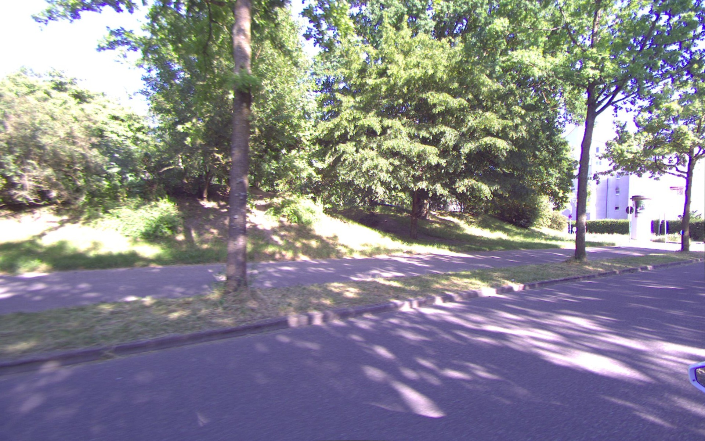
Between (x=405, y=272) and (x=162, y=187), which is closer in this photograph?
(x=405, y=272)

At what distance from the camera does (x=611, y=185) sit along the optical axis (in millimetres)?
65321

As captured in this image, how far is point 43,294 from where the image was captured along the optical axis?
20.2 feet

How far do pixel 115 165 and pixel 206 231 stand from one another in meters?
3.85

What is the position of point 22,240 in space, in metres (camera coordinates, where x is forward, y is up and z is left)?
(9.32, -0.44, 8.58)

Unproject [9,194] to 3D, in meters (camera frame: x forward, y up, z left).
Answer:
(10.55, 0.80, 10.08)

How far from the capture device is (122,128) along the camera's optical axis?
58.6 ft

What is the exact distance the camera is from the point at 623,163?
24.9 m

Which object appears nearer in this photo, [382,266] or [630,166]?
[382,266]

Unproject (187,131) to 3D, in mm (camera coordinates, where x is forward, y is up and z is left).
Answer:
(11674, 2862, 5413)

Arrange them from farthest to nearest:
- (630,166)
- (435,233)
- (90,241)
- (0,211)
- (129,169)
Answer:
(630,166) → (435,233) → (129,169) → (0,211) → (90,241)

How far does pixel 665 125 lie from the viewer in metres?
19.8

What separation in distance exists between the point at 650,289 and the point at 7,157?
53.7 feet

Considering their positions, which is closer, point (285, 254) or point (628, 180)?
point (285, 254)

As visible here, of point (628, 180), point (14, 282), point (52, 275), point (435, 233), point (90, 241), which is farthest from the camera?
point (628, 180)

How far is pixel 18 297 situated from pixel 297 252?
703cm

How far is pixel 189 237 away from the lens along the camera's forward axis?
1149 centimetres

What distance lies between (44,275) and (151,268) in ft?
6.55

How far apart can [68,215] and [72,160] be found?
1739 mm

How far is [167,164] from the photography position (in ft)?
42.6

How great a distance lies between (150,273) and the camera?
8.19 meters

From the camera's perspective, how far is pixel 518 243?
2013 cm

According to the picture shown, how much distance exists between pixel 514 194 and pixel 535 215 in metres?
18.3
